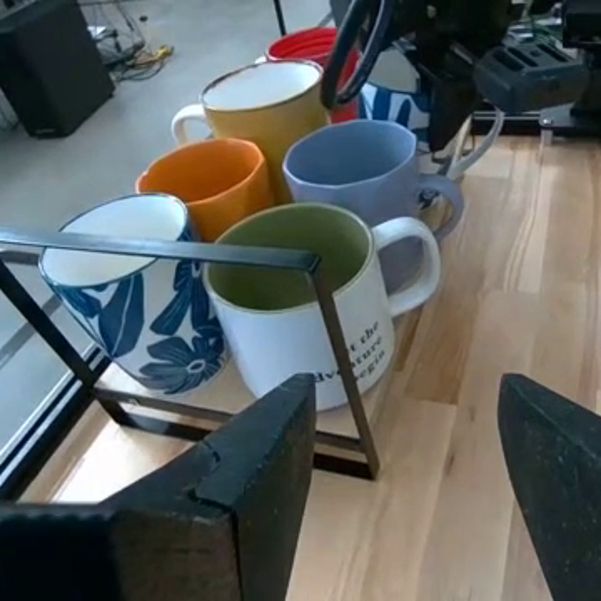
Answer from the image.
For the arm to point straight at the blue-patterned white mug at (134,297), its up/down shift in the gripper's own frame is 37 mm down.
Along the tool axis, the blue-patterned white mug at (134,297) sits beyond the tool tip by 168 mm.
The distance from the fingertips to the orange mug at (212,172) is 327 mm.
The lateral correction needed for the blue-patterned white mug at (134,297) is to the left.
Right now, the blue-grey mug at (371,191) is 236 mm from the gripper tips.
